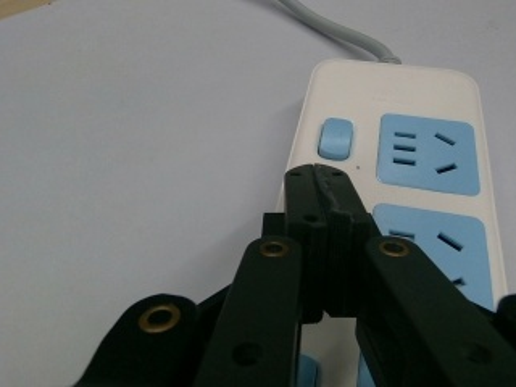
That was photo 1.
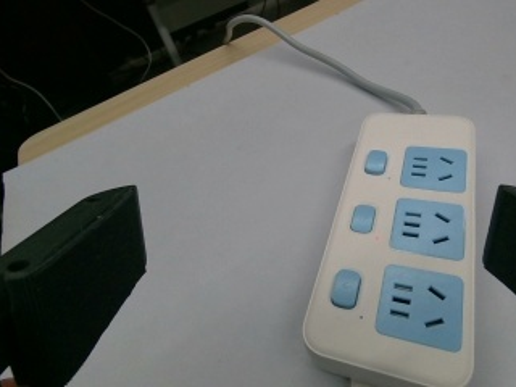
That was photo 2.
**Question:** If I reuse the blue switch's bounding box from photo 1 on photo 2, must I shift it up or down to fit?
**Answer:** down

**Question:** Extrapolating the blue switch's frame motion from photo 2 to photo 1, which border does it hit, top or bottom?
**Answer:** top

